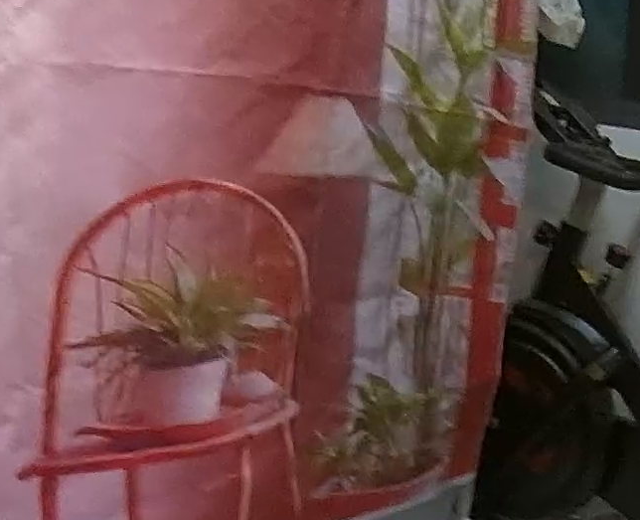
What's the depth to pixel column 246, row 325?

1063 mm

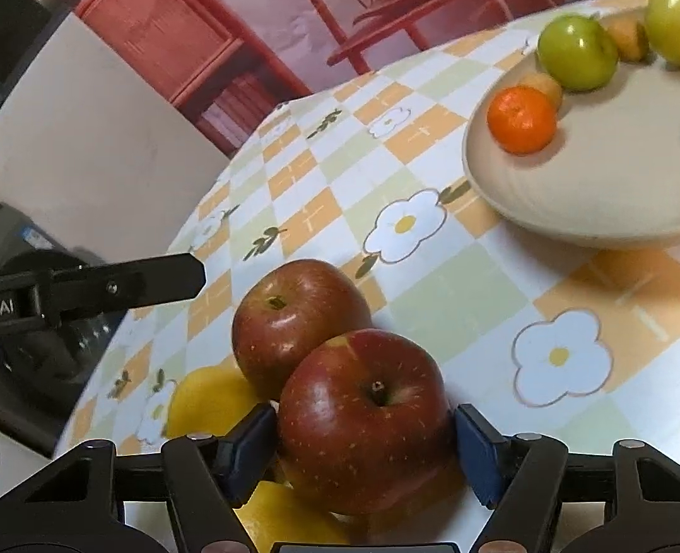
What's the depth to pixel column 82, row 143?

1122 mm

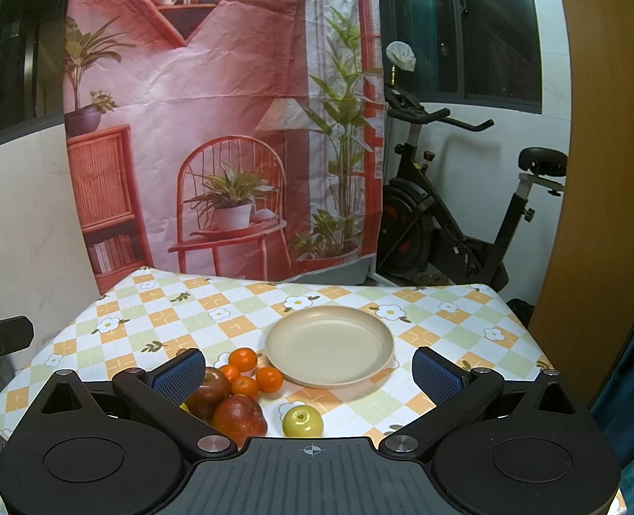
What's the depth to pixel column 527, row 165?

896 mm

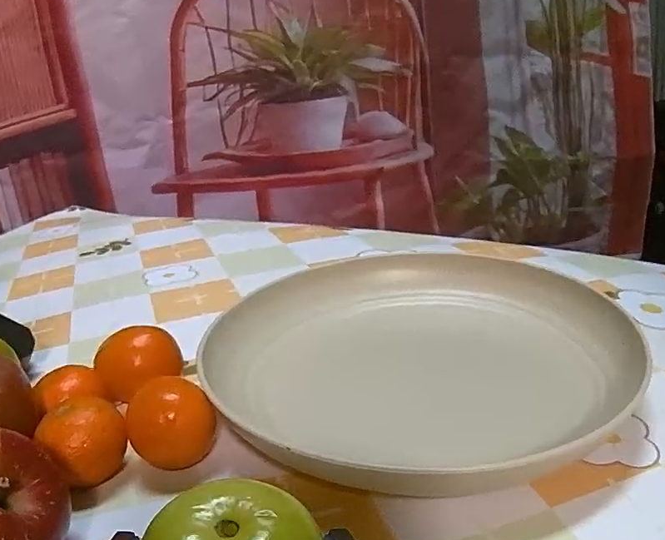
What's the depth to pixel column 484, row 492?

193 mm

